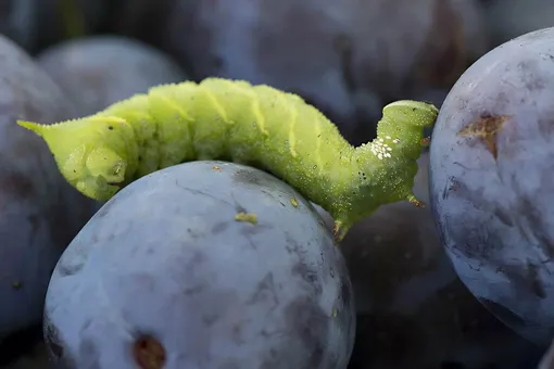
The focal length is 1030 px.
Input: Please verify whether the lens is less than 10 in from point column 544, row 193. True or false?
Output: true
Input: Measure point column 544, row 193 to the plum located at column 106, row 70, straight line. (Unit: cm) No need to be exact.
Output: 10 cm
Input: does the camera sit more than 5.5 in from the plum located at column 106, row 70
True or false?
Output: true
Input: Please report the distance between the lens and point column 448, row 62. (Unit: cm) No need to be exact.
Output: 17 cm
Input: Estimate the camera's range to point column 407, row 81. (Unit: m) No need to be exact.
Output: 0.17 m
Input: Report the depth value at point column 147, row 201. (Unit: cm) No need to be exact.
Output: 13 cm
